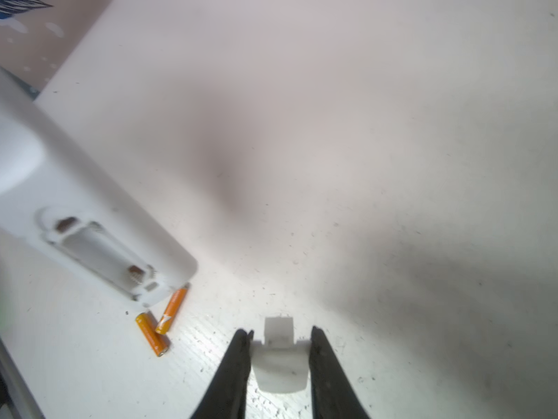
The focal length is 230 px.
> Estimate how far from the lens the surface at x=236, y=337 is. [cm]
8.6
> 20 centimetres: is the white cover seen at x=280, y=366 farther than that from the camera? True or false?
false
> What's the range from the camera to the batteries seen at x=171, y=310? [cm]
22.6
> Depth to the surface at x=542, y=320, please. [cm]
15.9
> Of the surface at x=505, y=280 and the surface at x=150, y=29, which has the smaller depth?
surface at x=505, y=280
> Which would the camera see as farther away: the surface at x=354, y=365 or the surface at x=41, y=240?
surface at x=354, y=365
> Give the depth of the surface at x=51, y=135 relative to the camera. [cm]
9.9
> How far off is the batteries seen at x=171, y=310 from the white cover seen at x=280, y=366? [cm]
16.9
